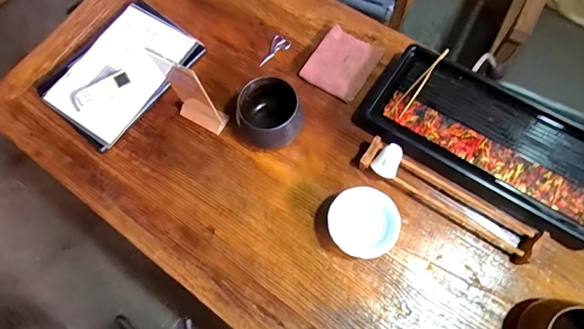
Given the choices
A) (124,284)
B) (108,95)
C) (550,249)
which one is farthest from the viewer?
(124,284)

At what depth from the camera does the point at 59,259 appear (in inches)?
58.39

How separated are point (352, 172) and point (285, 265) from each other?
22.5 centimetres

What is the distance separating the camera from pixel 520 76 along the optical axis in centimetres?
130.7

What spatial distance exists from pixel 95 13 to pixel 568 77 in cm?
143.3

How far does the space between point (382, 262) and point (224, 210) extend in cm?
32.1

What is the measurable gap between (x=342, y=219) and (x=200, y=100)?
38.8 cm

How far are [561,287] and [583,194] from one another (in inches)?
6.69

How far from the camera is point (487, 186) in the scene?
0.706 metres

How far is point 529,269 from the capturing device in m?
0.682

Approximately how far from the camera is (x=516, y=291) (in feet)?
2.239

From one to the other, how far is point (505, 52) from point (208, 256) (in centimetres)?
90.8

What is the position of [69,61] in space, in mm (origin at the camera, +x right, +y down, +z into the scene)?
(-499, -231, 854)

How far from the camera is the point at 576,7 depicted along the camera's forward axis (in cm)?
115.8

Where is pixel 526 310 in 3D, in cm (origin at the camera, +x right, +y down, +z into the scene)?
(40.2, 25.0, 65.2)

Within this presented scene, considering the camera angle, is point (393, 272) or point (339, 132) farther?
point (339, 132)

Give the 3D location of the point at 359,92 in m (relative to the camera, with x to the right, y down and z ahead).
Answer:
(0.145, -0.153, 0.811)

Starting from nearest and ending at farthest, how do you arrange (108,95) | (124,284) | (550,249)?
1. (550,249)
2. (108,95)
3. (124,284)

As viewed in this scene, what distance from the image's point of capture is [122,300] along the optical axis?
1.438 metres

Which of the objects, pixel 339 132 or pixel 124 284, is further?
pixel 124 284

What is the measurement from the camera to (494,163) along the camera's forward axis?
69.6 centimetres

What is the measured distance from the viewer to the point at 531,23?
941mm
